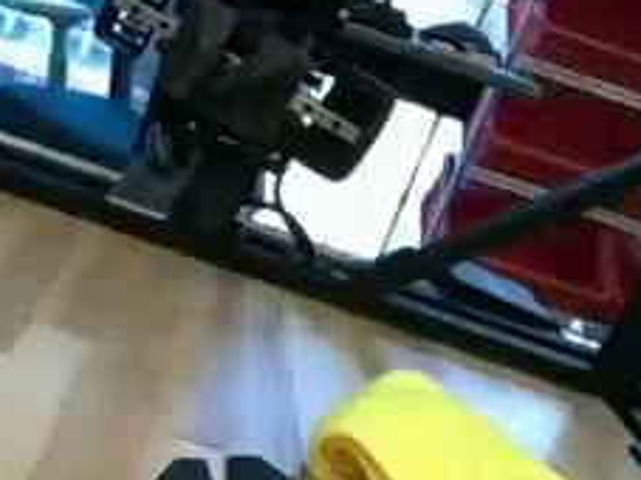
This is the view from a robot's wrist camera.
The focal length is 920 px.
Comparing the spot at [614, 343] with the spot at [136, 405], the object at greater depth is the spot at [614, 343].
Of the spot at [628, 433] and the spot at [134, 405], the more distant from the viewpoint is the spot at [628, 433].
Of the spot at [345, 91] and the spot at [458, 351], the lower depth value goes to the spot at [345, 91].
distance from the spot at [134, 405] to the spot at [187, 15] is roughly 30.8 centimeters
